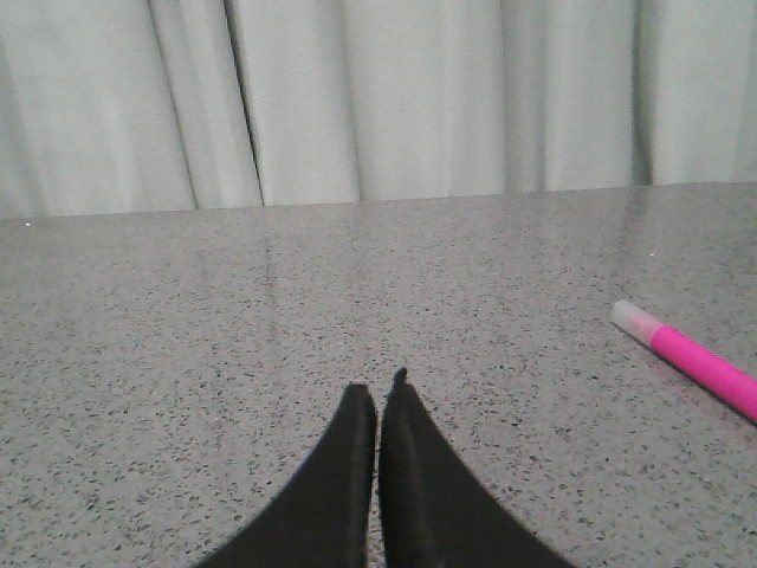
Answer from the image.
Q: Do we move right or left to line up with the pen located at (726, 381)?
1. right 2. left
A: 1.
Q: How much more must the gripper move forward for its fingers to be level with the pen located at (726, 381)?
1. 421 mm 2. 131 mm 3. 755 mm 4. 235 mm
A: 2.
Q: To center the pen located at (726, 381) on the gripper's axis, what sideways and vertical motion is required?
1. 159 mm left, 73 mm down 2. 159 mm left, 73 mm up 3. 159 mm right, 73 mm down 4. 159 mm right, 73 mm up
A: 3.
